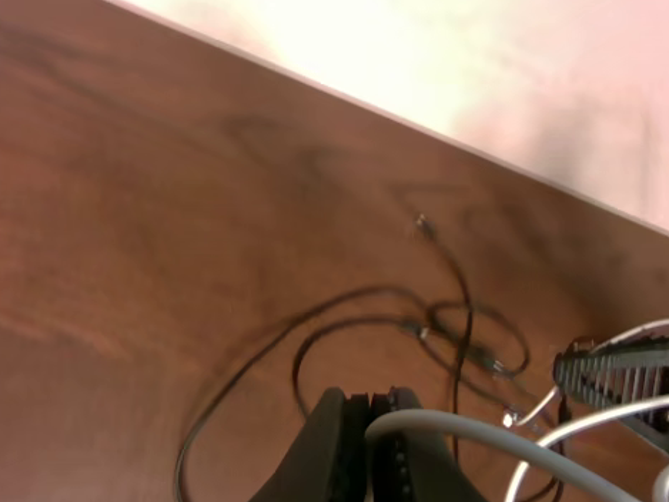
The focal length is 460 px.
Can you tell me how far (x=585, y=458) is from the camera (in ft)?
1.62

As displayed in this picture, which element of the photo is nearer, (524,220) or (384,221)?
(384,221)

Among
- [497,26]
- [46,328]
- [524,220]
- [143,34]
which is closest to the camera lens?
[46,328]

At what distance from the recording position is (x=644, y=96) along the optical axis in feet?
1.55

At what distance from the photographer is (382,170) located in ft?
1.80

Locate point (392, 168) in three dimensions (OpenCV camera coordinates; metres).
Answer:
(0.071, -0.098, 0.553)

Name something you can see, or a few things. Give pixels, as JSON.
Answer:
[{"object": "pale cord", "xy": [485, 432]}]

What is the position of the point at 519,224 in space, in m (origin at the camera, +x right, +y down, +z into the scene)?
(0.242, -0.034, 0.588)

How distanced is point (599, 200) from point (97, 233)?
636 mm

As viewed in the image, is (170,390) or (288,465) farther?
(170,390)

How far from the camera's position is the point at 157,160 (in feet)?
1.53

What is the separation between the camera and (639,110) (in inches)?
19.34

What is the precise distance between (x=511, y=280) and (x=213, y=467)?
382 mm

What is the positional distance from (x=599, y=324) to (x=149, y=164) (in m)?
0.56

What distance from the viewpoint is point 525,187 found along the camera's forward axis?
0.62 m

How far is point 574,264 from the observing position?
59.3cm

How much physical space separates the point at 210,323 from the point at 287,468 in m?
0.38

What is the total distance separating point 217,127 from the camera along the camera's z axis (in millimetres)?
500
